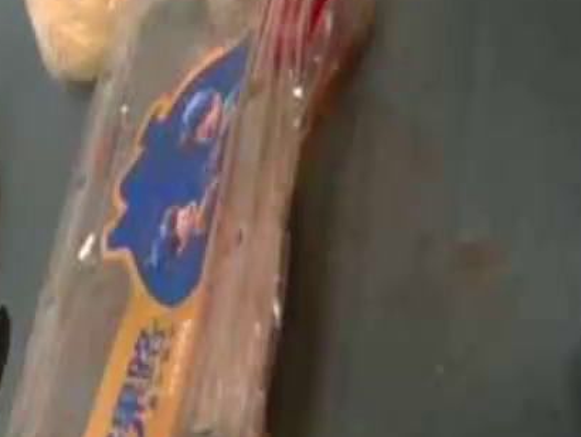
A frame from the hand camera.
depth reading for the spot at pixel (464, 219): 0.18 m
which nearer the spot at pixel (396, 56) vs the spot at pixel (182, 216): the spot at pixel (182, 216)
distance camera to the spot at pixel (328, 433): 0.18 m
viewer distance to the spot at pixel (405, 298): 0.18 m
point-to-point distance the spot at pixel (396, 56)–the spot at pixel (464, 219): 0.05 m
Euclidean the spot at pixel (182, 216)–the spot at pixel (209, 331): 0.03 m
